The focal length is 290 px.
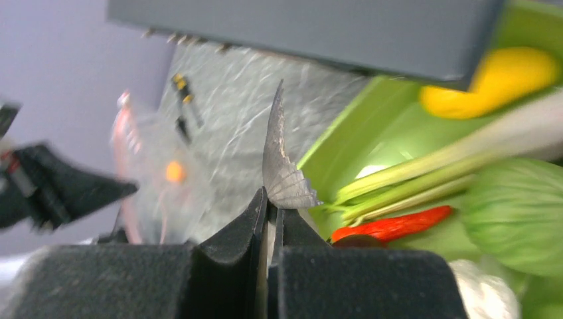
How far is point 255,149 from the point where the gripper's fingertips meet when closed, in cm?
41.1

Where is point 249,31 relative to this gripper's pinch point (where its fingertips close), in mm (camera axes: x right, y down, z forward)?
(-20, -106, 49)

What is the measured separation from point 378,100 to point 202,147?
17.26 inches

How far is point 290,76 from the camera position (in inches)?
21.20

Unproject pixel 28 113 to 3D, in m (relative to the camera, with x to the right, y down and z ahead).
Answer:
(-0.605, -0.105, 0.667)

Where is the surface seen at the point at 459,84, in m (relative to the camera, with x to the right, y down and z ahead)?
(0.072, -0.031, 0.120)

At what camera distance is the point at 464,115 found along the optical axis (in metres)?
0.32

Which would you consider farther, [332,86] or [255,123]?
[255,123]

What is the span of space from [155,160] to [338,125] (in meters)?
0.25

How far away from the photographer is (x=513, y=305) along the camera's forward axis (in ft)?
0.76

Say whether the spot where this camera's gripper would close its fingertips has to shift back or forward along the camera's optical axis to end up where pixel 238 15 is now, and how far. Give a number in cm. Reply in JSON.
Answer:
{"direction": "forward", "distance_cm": 5.5}

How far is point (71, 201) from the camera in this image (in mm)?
343

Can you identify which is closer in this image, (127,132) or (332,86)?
(127,132)

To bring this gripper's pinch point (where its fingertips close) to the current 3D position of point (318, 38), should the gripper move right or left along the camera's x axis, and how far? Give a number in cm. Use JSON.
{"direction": "right", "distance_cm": 2.4}

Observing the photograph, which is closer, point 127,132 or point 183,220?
point 127,132

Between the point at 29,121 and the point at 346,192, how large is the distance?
0.75 meters

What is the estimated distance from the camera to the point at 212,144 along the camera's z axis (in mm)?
640

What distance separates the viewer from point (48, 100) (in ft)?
2.28

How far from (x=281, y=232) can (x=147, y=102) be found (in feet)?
3.00

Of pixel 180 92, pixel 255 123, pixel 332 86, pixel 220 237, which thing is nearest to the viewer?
pixel 220 237

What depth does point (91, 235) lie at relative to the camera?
31.28 inches

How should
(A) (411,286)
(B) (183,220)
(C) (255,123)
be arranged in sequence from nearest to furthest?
1. (A) (411,286)
2. (B) (183,220)
3. (C) (255,123)

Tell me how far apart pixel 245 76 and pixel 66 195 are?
0.40 meters

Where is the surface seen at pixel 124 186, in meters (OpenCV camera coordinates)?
(-0.208, 0.036, 0.368)

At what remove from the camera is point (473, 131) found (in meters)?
0.30

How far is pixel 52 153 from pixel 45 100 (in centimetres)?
47.2

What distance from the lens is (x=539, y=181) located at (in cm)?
22.0
